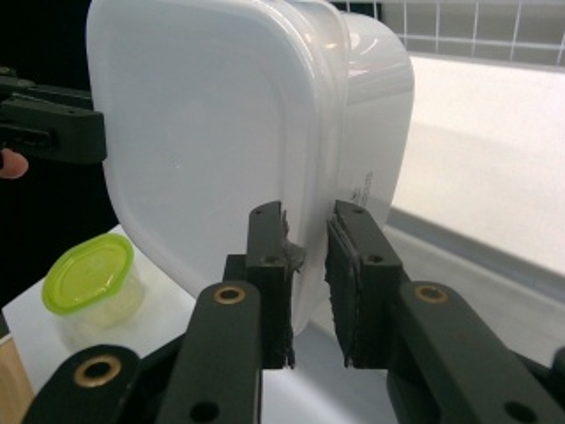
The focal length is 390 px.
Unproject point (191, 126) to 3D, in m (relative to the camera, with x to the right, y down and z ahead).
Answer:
(-0.034, -0.032, 0.142)

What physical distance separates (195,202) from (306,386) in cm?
23.8

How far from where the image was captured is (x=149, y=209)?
0.593 feet

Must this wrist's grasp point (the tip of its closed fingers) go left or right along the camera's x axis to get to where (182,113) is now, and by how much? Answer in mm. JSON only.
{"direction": "left", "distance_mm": 44}

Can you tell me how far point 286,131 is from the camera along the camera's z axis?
0.335ft

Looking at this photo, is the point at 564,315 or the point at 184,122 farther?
the point at 564,315

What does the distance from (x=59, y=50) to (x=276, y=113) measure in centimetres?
112.3

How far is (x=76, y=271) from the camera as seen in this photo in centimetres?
42.6

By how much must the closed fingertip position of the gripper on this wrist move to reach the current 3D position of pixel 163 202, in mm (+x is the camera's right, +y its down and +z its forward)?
(-61, -11, 62)

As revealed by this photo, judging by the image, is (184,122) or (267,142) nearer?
(267,142)

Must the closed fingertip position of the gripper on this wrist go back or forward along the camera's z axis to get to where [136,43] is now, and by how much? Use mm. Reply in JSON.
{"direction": "forward", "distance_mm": 31}

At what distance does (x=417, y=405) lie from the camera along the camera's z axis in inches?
2.57

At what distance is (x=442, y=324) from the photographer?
0.202 feet

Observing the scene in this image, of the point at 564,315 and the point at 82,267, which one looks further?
the point at 82,267

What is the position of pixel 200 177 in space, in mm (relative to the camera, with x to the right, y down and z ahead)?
(-33, -14, 153)

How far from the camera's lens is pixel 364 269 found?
0.074 m

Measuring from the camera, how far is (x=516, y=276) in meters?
0.348

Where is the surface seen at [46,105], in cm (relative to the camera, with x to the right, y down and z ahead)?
(-10.9, -4.9, 17.3)

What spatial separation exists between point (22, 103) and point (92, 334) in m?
0.332

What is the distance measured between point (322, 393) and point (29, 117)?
292 millimetres

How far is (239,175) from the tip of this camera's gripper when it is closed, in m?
0.033

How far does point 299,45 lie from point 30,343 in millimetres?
493

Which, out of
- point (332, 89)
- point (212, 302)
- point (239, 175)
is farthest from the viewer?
point (239, 175)

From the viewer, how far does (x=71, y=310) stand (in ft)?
1.249

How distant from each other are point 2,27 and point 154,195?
3.373 feet

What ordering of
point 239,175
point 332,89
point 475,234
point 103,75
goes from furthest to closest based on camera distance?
point 475,234 > point 103,75 > point 239,175 > point 332,89

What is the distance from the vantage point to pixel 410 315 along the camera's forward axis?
65mm
